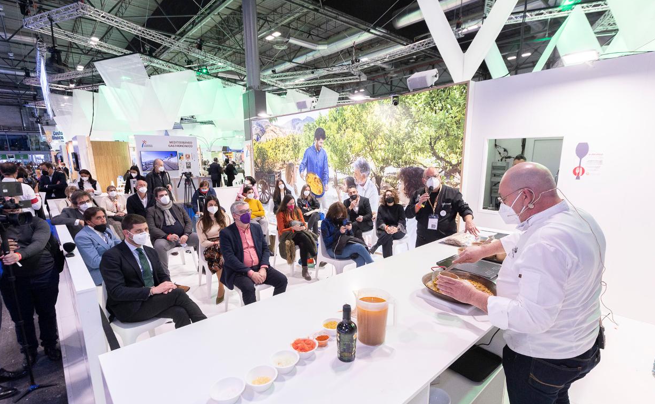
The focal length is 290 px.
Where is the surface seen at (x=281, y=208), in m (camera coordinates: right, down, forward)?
(-0.67, 0.09, 4.31)

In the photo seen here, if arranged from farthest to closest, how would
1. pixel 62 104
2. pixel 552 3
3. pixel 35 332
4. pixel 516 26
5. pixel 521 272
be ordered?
pixel 62 104
pixel 516 26
pixel 552 3
pixel 35 332
pixel 521 272

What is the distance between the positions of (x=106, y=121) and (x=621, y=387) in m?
14.2

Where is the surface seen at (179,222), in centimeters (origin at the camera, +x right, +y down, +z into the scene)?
(-217, 30, 434)

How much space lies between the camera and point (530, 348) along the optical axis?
3.97 feet

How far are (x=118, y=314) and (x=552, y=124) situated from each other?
476 cm

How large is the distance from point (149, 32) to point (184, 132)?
405 inches

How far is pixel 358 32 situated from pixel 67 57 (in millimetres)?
10101

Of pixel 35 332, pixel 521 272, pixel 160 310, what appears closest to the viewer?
pixel 521 272

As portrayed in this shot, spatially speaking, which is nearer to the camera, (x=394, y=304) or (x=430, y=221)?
(x=394, y=304)

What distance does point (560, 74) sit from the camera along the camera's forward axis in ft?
11.1

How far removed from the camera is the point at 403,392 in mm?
1006

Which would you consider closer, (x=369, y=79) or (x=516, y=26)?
(x=516, y=26)

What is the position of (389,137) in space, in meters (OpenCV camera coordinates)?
(1.06, -1.10, 4.95)

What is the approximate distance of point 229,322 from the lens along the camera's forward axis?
4.72 ft

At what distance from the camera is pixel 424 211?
355cm

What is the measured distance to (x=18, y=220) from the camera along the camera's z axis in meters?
2.24

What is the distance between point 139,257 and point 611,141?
4.74 m

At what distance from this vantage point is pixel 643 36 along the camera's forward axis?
3210 mm

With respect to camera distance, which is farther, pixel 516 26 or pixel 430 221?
pixel 516 26

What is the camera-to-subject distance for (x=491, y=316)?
1.17 metres

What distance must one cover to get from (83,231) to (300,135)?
4499 mm

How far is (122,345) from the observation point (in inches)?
106
